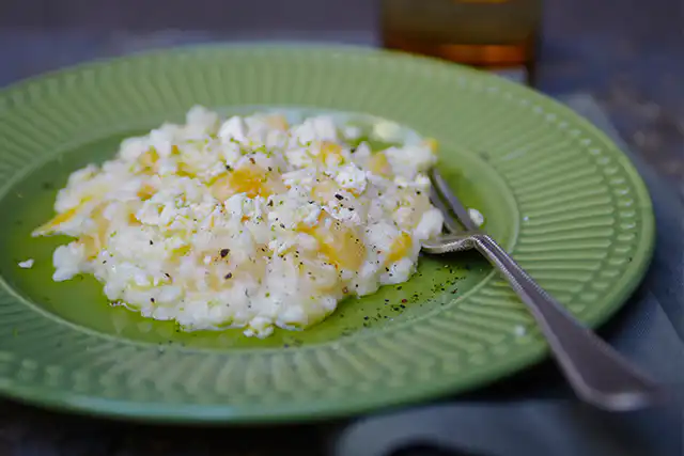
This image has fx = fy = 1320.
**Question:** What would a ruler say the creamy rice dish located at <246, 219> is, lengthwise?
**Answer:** 142 mm

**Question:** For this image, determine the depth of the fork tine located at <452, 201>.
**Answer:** 509 mm

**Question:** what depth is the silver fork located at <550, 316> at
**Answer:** 405 mm

